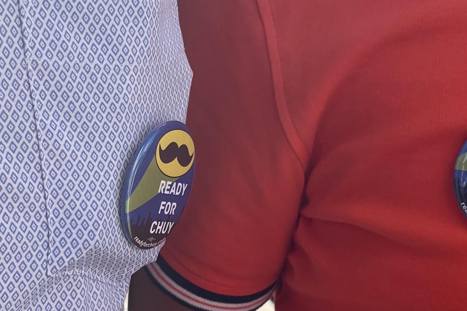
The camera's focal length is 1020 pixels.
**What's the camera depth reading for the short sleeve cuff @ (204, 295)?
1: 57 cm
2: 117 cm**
1

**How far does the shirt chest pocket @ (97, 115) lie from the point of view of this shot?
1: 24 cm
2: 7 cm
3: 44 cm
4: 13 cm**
3

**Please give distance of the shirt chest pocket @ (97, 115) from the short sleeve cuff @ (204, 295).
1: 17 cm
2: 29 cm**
1

